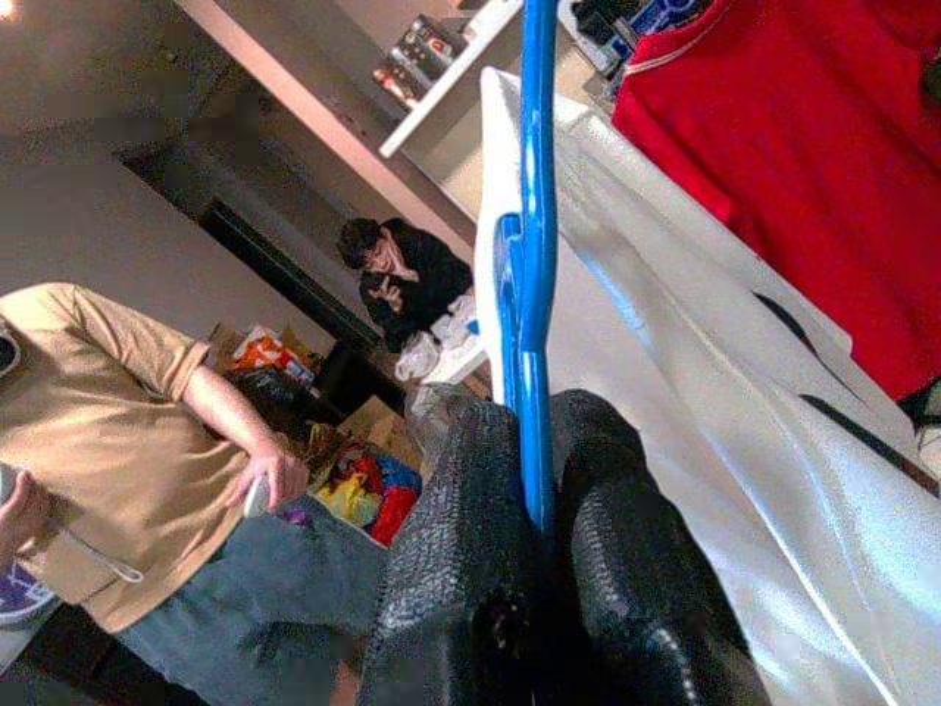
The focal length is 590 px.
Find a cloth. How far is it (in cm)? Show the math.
Position in the image: (136, 474)
Endpoints: (123, 306), (123, 627)
Size in the image = 627 − 306 = 321 px
True size ≈ 53.3 cm
Distance from the camera = focal length × true size ÷ size in the image = 590 × 53.3 ÷ 321 = 98.0 cm
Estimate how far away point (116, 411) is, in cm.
94.5
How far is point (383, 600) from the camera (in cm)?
6.3
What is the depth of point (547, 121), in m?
0.08
